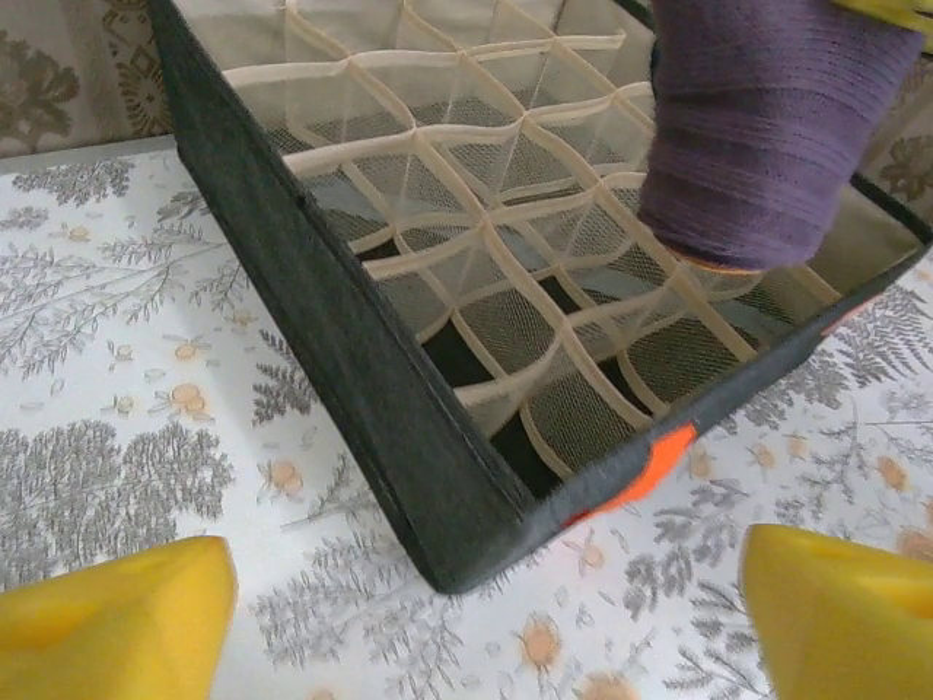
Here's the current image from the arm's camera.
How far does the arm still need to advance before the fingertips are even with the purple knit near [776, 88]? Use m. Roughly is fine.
Still 0.07 m.
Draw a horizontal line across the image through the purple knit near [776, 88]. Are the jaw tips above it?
No.
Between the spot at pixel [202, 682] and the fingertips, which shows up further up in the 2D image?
The fingertips are further up in the 2D image.
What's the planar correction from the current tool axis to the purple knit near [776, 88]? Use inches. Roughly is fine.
It's 3 in right and 3 in up.
